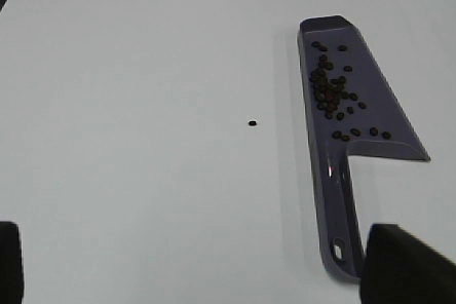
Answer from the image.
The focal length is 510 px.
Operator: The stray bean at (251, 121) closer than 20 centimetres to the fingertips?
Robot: No.
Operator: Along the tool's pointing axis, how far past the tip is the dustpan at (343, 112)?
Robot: 39.0 centimetres.
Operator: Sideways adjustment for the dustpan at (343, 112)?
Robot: Right by 15.8 centimetres.
